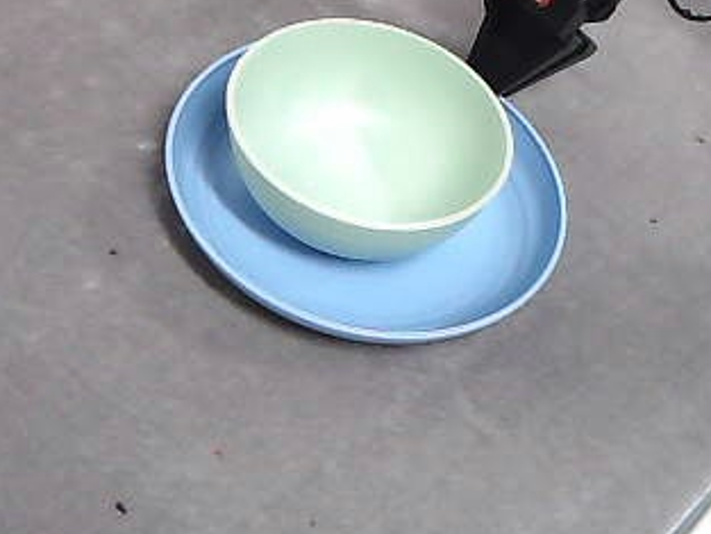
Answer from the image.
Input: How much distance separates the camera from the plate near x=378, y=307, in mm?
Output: approx. 475 millimeters
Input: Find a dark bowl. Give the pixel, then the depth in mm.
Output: not in this picture
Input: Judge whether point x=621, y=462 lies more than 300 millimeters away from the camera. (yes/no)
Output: yes
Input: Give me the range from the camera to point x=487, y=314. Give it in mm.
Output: approx. 473 millimeters
